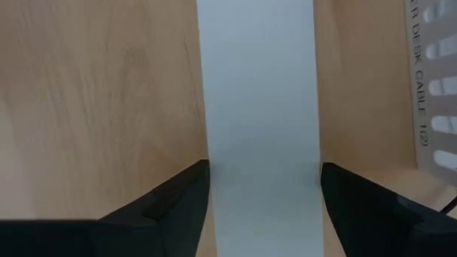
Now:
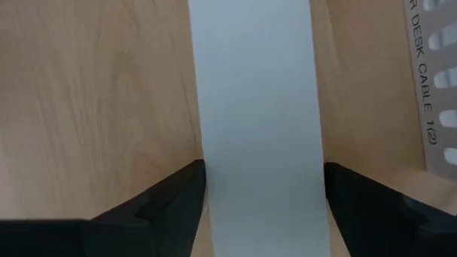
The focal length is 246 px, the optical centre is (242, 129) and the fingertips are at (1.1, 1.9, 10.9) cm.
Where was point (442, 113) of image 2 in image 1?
[434, 118]
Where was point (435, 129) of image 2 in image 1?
[427, 132]
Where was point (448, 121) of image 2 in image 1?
[439, 126]
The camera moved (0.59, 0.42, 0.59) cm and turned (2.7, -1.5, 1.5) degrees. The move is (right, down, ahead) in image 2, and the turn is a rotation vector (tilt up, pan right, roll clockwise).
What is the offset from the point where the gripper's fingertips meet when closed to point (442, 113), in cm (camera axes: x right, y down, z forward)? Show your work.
Match in image 1: (434, 118)
Lens distortion: small
Without the rotation = (434, 118) rotated by (-2.7, 1.5, -1.5) degrees = (444, 124)
Shift in y = 124 - 113 = 11 px
Pixels from centre = 124 - 129 = -5 px
Depth = (focal length × move down - pixels from centre × move ahead) / shift = (246 × 0.42 - (-5) × 0.59) / 11 = (103.32 - (-2.95)) / 11 = 106.27 / 11 = 9.7 cm
Right of the camera ≈ 8.0 cm
Down from the camera ≈ -0.7 cm
From the fingertips = (right, down, depth) - fingertips = (8.0, -0.7, 9.7) - (1.1, 1.9, 10.9) = (6.9, -2.6, -1.2) cm
Between the fingers? no
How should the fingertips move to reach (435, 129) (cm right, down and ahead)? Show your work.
Match in image 1: (427, 132)
Lens distortion: small
Without the rotation = (427, 132) rotated by (-2.7, 1.5, -1.5) degrees = (438, 139)
Shift in y = 139 - 129 = 10 px
Pixels from centre = 139 - 129 = 10 px
Depth = (focal length × move down - pixels from centre × move ahead) / shift = (246 × 0.42 - 10 × 0.59) / 10 = (103.32 - 5.9) / 10 = 97.42 / 10 = 9.7 cm
Right of the camera = (x - centre x) × depth / focal length = (435 - 242) × 9.7 / 246 = 7.6 cm
Down from the camera = (y - centre y) × depth / focal length = (129 - 129) × 9.7 / 246 = 0.0 cm
From the fingertips = (right, down, depth) - fingertips = (7.6, 0.0, 9.7) - (1.1, 1.9, 10.9) = (6.5, -1.9, -1.2) cm
Between the fingers? no
